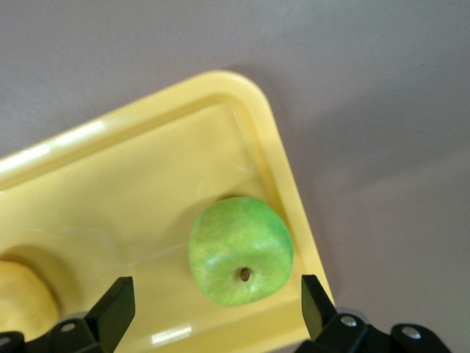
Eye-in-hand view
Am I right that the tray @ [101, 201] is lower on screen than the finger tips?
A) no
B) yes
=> A
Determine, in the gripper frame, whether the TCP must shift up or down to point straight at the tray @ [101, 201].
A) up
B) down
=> A
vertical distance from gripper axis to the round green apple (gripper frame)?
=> up 1.4 cm
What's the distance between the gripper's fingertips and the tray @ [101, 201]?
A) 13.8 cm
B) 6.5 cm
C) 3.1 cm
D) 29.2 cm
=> A
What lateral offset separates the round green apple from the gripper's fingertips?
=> right 1.4 cm
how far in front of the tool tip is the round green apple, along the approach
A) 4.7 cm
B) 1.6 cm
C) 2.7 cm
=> C
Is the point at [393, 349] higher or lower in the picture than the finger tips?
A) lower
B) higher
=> A
